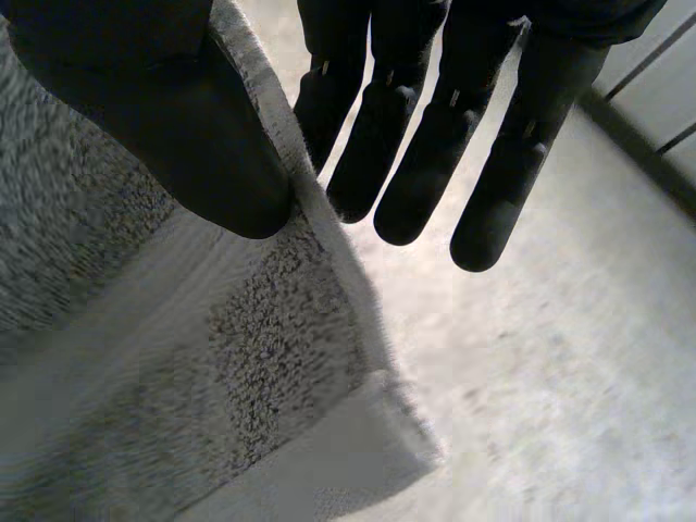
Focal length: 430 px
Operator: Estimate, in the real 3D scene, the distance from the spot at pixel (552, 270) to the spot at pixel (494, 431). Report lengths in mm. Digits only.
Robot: 538
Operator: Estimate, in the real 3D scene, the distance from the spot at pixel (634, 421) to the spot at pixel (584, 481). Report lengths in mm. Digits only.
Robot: 263
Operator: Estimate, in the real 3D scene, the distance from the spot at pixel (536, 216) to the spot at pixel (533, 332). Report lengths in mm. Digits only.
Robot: 415
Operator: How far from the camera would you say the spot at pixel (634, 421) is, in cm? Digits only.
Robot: 103.7
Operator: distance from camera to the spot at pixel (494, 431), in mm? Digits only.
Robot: 863
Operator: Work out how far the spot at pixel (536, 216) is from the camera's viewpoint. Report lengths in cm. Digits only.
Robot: 129.7
